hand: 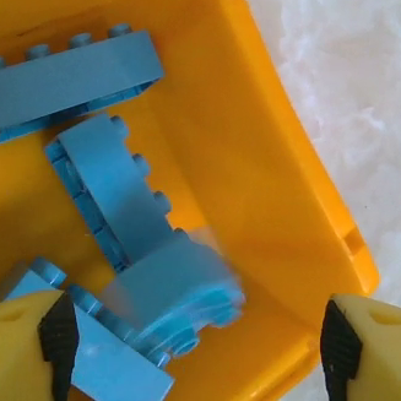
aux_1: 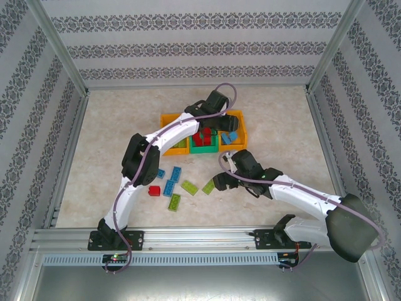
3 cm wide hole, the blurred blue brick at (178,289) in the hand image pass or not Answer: No
